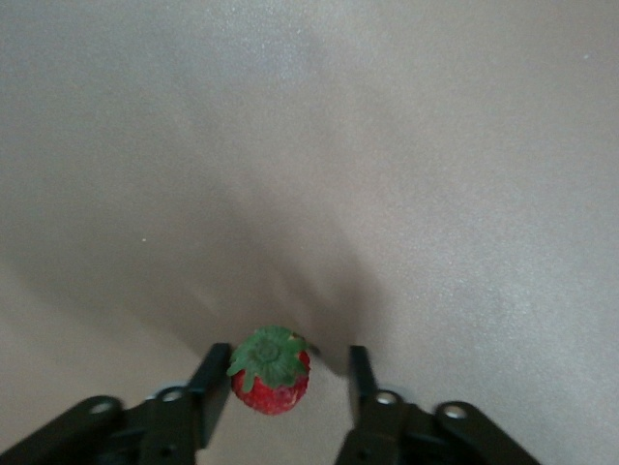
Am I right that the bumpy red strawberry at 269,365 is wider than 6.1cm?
No
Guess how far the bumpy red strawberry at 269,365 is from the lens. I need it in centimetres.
13.7cm
